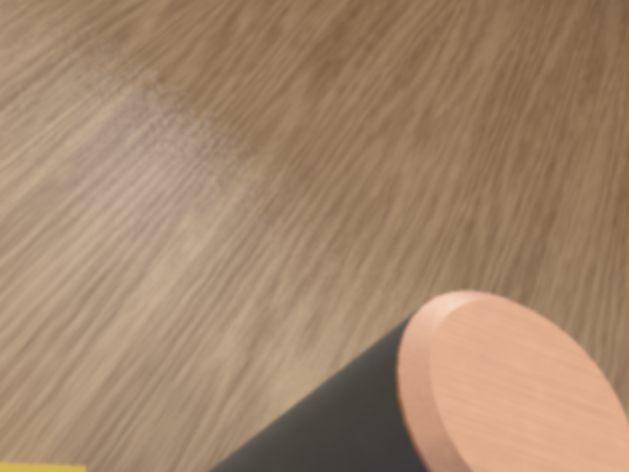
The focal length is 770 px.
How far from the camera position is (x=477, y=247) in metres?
0.390

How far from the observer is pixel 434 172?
0.406 m

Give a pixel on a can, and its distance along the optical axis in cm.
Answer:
(423, 455), 14.3 cm

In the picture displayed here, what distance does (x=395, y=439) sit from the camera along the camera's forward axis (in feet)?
0.487

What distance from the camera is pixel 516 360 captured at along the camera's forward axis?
0.530 feet

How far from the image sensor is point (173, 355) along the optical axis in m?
0.277

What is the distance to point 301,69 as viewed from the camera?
40.2 cm
